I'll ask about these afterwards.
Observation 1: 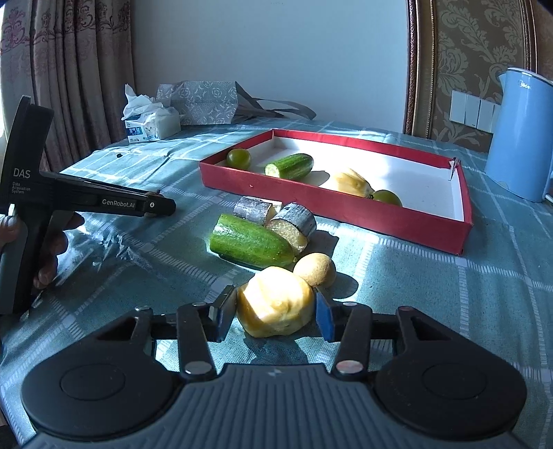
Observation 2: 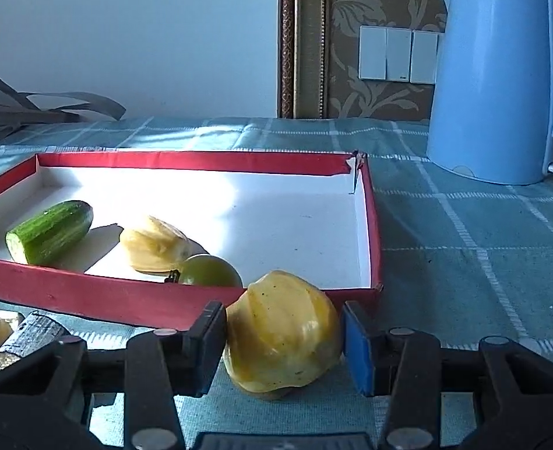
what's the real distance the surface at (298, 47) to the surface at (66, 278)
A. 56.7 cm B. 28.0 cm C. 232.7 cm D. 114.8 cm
A
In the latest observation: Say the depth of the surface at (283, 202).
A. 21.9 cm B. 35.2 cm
B
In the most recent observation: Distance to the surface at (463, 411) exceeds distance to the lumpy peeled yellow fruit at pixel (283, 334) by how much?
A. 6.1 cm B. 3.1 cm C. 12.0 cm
B
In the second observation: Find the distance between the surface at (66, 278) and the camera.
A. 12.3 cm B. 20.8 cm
B
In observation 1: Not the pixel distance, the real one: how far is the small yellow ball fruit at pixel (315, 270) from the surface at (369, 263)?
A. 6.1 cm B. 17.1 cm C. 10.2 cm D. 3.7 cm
A
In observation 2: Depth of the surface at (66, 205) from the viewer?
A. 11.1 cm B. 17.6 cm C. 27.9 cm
C
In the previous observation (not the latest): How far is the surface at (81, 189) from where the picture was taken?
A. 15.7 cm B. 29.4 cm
A
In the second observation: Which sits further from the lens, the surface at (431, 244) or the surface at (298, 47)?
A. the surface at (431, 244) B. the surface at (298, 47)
B
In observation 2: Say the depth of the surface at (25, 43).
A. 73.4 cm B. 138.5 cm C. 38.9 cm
A
